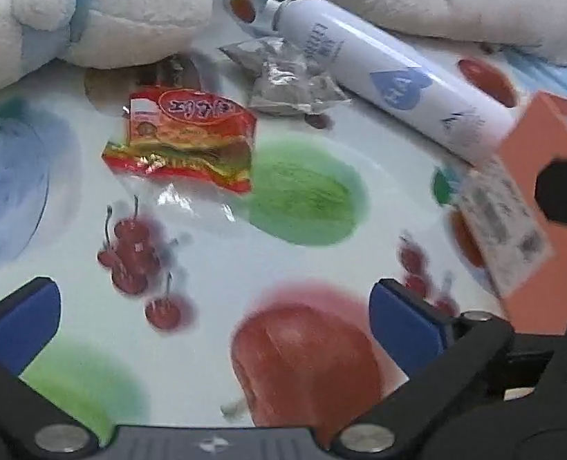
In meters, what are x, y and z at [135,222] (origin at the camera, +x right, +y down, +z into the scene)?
(-0.081, -0.003, 0.276)

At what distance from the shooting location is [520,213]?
1.100 feet

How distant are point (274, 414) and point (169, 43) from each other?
229mm

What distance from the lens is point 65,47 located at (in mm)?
289

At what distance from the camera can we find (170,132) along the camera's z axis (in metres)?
0.32

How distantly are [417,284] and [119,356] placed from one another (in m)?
0.19

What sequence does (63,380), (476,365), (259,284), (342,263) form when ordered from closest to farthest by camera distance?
(476,365), (63,380), (259,284), (342,263)

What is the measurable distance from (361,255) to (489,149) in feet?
0.57

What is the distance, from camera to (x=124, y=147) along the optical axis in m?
0.30

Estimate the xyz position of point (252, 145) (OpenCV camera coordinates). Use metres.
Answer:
(-0.020, -0.057, 0.345)

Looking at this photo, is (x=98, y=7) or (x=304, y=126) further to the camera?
(x=304, y=126)

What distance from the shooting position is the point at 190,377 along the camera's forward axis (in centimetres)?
23.5

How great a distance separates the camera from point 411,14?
0.52 m

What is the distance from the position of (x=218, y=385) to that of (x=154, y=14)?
0.713 feet

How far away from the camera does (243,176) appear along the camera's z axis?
1.064ft

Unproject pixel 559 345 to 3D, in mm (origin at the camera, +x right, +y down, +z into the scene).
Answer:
(55, 24, 90)

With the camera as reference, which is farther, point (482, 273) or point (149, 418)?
point (482, 273)

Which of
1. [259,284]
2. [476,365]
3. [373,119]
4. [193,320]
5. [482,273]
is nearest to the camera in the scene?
[476,365]

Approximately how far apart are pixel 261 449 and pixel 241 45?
1.180 ft

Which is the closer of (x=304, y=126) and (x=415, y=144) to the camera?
(x=304, y=126)

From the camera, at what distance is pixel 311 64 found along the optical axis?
1.256 feet

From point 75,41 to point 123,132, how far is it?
6.6 cm

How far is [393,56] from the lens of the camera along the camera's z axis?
405 millimetres
